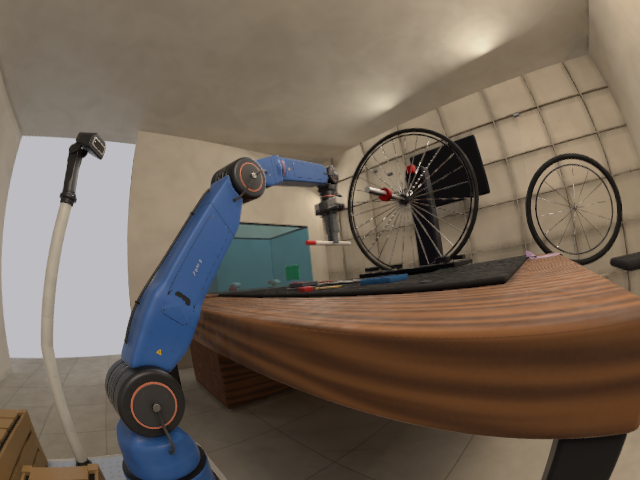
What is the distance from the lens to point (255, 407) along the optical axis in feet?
4.726

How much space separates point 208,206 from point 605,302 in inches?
27.11

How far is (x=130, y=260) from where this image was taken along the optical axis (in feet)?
6.706

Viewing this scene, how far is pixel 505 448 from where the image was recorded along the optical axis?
0.651 m

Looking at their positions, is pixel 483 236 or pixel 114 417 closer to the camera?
pixel 114 417

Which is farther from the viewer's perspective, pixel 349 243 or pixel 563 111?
pixel 563 111

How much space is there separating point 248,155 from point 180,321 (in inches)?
118.98

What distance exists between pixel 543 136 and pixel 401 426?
2567 millimetres

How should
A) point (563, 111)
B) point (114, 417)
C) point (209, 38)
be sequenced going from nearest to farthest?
point (114, 417) < point (209, 38) < point (563, 111)

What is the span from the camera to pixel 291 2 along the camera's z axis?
1.237 meters

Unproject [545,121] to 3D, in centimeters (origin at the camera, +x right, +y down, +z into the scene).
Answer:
(207.8, -109.2, 167.5)

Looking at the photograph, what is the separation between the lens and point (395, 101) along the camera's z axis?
248.4 centimetres

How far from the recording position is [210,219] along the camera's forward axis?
0.564 meters

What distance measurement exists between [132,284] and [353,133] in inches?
117.01

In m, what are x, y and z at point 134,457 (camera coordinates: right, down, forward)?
(-0.332, 0.389, 0.282)

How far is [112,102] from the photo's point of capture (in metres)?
1.720

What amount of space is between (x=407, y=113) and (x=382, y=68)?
876mm

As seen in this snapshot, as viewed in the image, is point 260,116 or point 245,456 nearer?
point 245,456

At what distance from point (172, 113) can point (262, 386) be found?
2.558m

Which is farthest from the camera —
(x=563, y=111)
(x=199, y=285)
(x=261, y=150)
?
(x=261, y=150)

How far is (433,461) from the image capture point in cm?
73.4

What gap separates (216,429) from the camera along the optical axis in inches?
44.75

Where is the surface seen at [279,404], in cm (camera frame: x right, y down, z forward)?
(-26.0, 105.5, 148.2)
